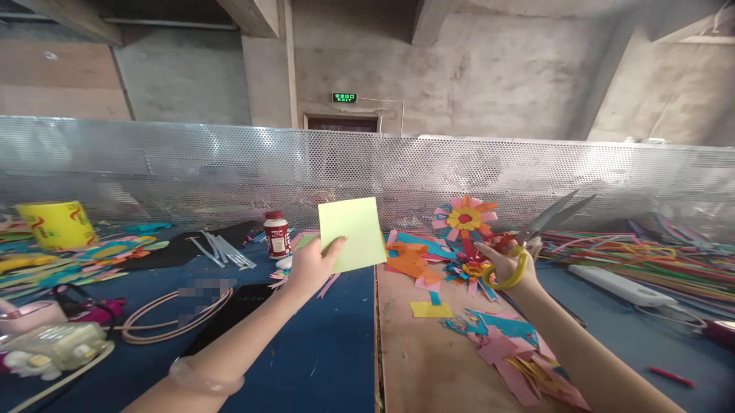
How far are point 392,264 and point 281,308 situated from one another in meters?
0.319

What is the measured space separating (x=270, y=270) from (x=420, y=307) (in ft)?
1.184

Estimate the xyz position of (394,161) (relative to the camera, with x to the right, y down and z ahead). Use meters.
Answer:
(0.087, -0.215, 0.653)

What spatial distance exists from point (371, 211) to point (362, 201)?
2.9 centimetres

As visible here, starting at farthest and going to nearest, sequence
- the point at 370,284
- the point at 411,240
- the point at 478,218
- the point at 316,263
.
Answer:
1. the point at 411,240
2. the point at 370,284
3. the point at 478,218
4. the point at 316,263

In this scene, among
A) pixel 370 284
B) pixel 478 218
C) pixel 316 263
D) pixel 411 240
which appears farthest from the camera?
pixel 411 240

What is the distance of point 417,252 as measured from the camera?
0.507m

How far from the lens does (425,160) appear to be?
0.644 metres

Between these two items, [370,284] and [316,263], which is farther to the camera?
[370,284]

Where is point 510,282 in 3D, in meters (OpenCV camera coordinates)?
(0.210, 0.152, 0.270)

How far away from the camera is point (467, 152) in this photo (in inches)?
25.09

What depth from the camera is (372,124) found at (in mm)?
2489

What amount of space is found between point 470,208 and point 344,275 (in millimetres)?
344

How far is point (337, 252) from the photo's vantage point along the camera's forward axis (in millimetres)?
275

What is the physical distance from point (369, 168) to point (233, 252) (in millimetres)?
560

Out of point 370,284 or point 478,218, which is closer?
point 478,218

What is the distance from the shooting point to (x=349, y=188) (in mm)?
701

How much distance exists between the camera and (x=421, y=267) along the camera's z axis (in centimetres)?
47.4

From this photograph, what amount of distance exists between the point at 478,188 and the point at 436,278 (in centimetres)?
46.9

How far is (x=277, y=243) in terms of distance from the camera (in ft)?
1.563

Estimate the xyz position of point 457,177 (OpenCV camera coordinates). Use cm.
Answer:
(32.2, -14.2, 66.7)

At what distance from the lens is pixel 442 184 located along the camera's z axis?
674mm
